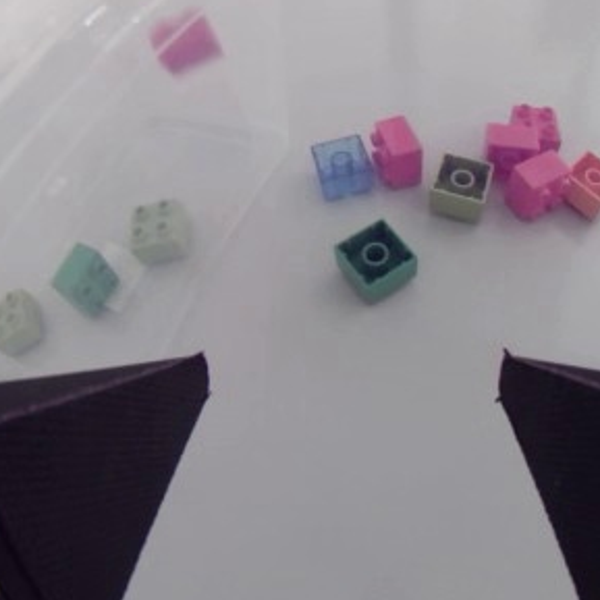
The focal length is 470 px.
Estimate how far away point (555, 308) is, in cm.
23.8
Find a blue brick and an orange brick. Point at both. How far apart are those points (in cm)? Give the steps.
Blue brick: at (343, 165), depth: about 27.6 cm
Orange brick: at (592, 181), depth: about 26.7 cm
Difference across the image: about 15.6 cm
Depth difference = 27.6 - 26.7 = 0.9 cm
Distance = sqrt(difference across the image^2 + depth difference^2) = sqrt(15.6^2 + 0.9^2) = 15.6 cm
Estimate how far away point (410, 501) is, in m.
0.192
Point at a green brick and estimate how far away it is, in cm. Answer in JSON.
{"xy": [376, 258], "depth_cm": 24.8}
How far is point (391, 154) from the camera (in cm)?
26.6
